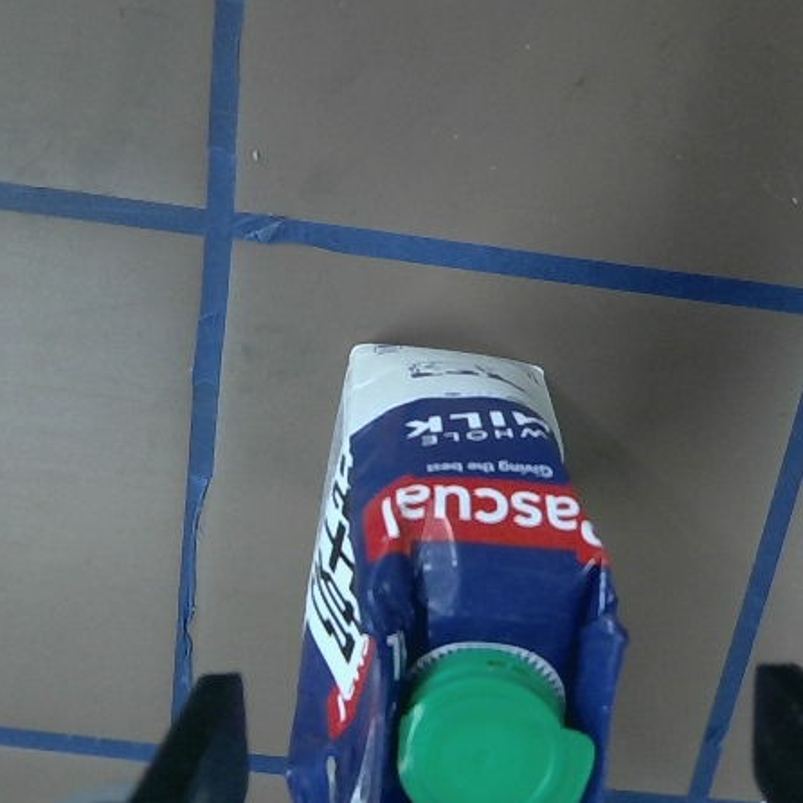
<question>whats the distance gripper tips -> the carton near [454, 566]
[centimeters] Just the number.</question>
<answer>2.4</answer>
